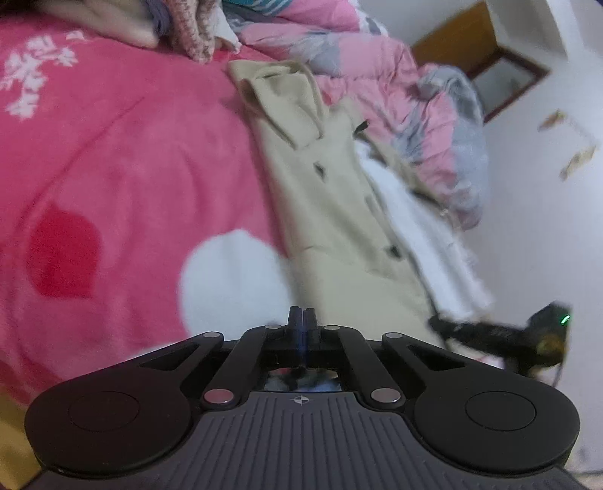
the spot at pixel x=335, y=143 depth from viewpoint: 0.46 meters.
the spot at pixel x=530, y=346 camera range: 0.22 meters.
depth gap the spot at pixel x=488, y=288 vs the spot at pixel x=261, y=484: 1.35 meters.
